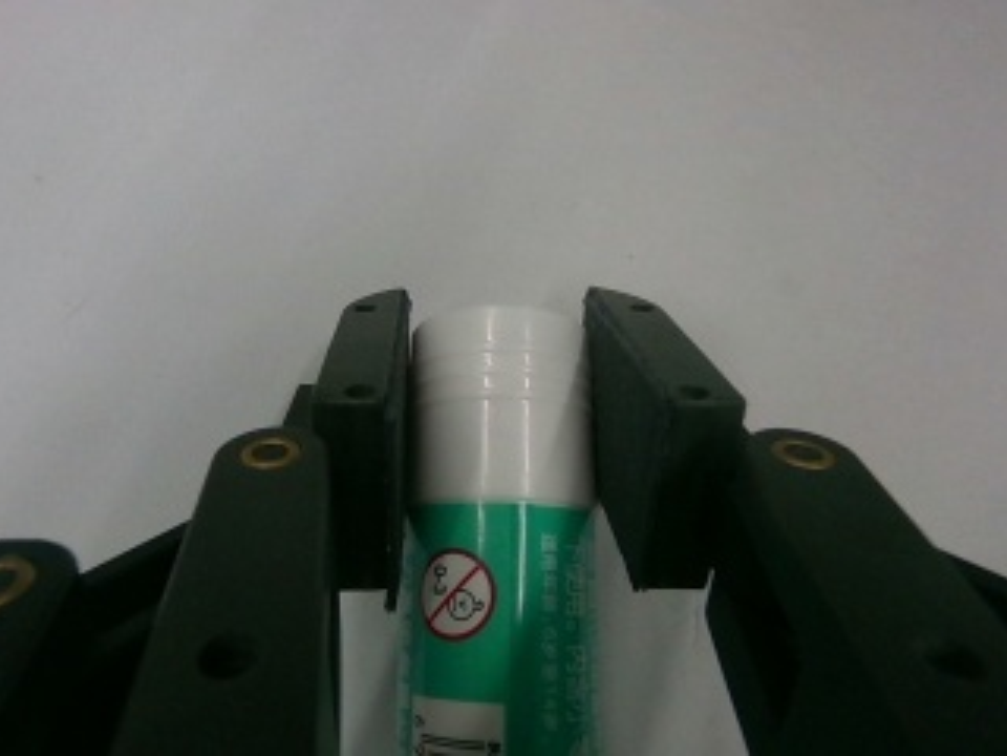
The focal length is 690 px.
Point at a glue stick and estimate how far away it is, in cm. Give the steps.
Location: (495, 590)
Opposite edges: (410, 530), (590, 530)
Size in pixels = 590 - 410 = 180 px
Actual size ~ 2.1 cm
Distance from the camera = focal length * actual size / size in pixels = 690 * 2.1 / 180 = 8.1 cm
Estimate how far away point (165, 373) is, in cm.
11.3
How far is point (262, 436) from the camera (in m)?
0.072
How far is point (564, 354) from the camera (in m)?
0.084
